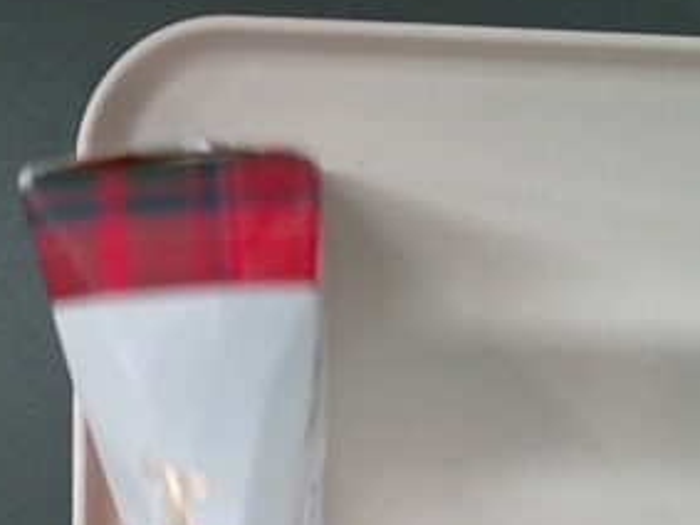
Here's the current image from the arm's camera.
The estimated depth of the spot at pixel (50,162) from the camera is 23.1 cm.
The estimated depth of the spot at pixel (298,476) from the camera is 14.0 cm.
The estimated depth of the spot at pixel (414,340) from the camera is 23.6 cm.
The estimated depth of the spot at pixel (683,204) from the camera is 24.1 cm.
The estimated depth of the spot at pixel (179,18) from the camera is 23.3 cm.
The estimated depth of the spot at pixel (446,370) from the camera is 23.7 cm.
Relative to the camera, the spot at pixel (582,100) sits at a depth of 23.8 cm.
The segment joining the spot at pixel (446,370) and the spot at pixel (414,340) has a length of 1.1 cm.
